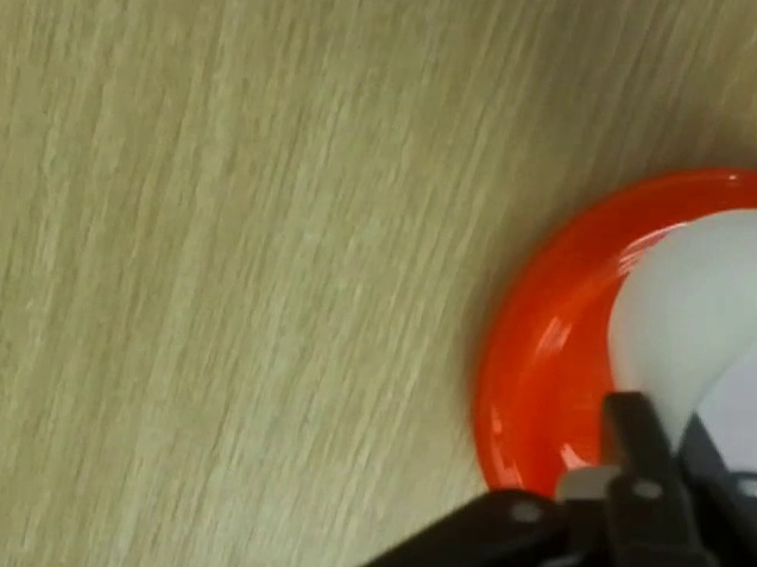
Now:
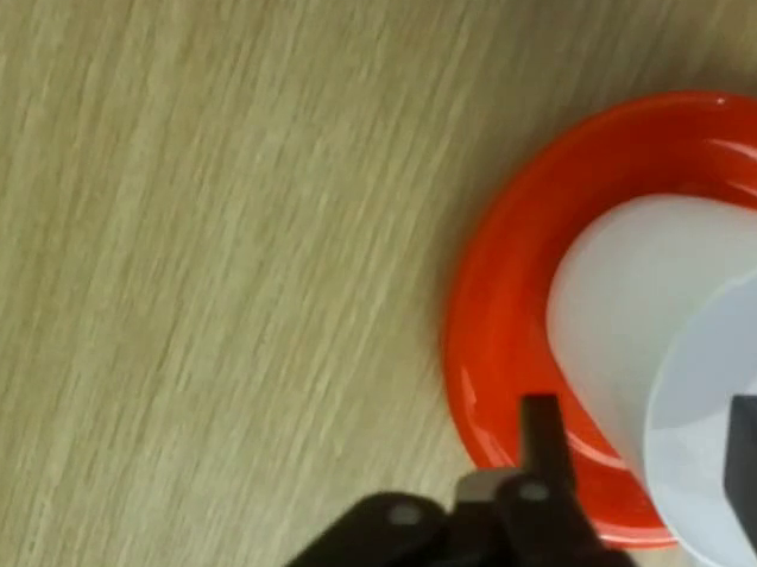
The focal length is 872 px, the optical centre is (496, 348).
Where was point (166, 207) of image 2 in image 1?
[216, 304]
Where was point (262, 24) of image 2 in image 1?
[297, 136]
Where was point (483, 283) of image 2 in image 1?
[509, 360]
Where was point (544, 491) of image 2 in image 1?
on the gripper
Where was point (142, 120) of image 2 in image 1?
[191, 229]
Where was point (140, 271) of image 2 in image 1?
[194, 363]
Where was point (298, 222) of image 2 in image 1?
[336, 311]
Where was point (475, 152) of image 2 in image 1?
[498, 239]
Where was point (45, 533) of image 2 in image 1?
out of view
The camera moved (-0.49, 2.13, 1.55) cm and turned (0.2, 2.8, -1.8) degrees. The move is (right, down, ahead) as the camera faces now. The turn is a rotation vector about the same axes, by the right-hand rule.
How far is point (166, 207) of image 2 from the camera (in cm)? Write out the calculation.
Match in image 1: (216, 304)
Lens distortion: small
With the camera's turn undone = (216, 304) rotated by (-0.2, -2.8, 1.8) degrees = (170, 297)
Disparity in y = 297 - 207 = 90 px
Pixels from centre = 297 - 348 = -51 px
Depth = (focal length * move down - pixels from centre * move ahead) / disparity = (872 * 2.13 - (-51) * 1.55) / 90 = (1857.36 - (-79.05)) / 90 = 1936.41 / 90 = 21.5 cm
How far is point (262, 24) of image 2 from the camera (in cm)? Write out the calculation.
Match in image 1: (297, 136)
Lens distortion: small
With the camera's turn undone = (297, 136) rotated by (-0.2, -2.8, 1.8) degrees = (259, 130)
Disparity in y = 130 - 24 = 106 px
Pixels from centre = 130 - 348 = -218 px
Depth = (focal length * move down - pixels from centre * move ahead) / disparity = (872 * 2.13 - (-218) * 1.55) / 106 = (1857.36 - (-337.9)) / 106 = 2195.26 / 106 = 20.7 cm
